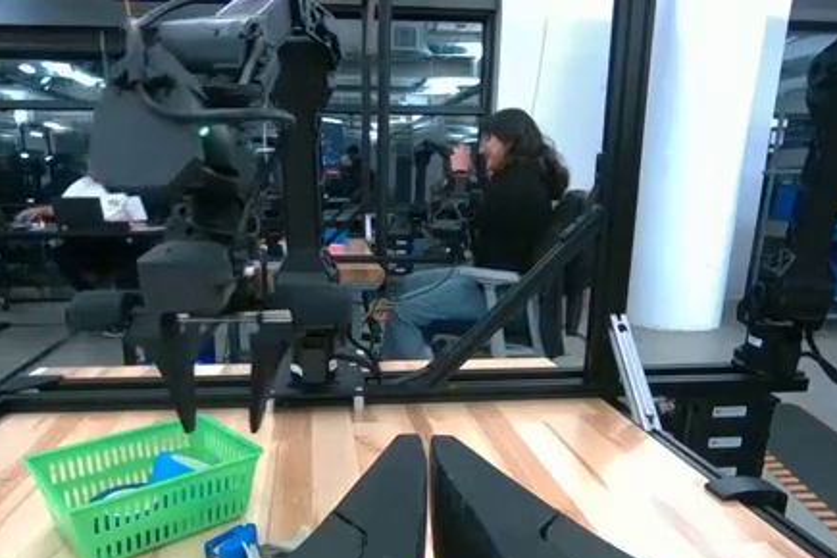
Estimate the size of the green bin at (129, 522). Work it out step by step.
Actual span ≈ 14.7 cm
Edges: (52, 515), (256, 460)
Span in the image = √((256 - 52)² + (515 - 460)²) = 211 px
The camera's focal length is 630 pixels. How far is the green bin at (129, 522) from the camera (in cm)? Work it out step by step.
Depth = focal length · actual span / span in the image = 630 · 14.7 / 211 = 43.9 cm
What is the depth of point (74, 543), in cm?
42.3
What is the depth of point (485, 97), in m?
4.871
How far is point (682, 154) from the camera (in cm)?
401.6
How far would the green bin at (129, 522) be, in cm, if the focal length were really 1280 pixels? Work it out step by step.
Depth = focal length · actual span / span in the image = 1280 · 14.7 / 211 = 89.2 cm
